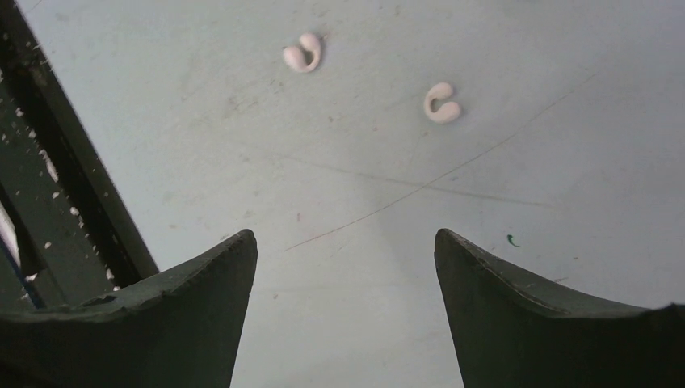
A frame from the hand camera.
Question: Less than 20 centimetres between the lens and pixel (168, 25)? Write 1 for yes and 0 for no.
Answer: 0

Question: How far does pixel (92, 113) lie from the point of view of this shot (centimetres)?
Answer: Approx. 25.3 centimetres.

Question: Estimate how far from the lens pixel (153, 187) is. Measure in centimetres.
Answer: Approx. 25.8 centimetres.

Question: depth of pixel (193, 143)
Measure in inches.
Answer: Approx. 10.0 inches.

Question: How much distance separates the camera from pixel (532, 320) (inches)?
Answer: Approx. 2.8 inches.

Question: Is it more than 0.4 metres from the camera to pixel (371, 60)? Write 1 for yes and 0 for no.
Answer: 0

